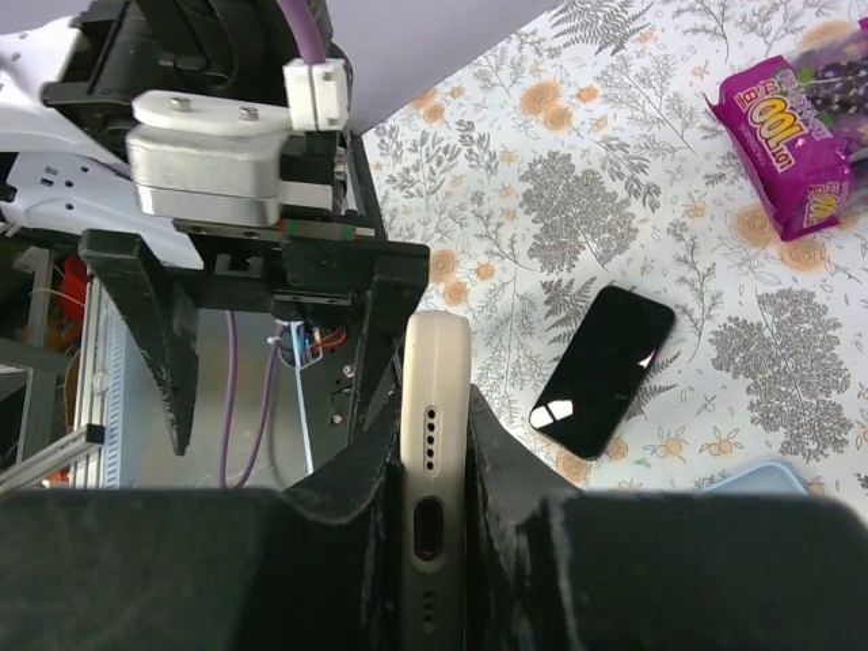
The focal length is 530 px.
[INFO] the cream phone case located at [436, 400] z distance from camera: 10.1 cm
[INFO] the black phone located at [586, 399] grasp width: 6.9 cm
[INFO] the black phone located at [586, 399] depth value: 45.5 cm
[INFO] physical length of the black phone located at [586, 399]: 14.5 cm
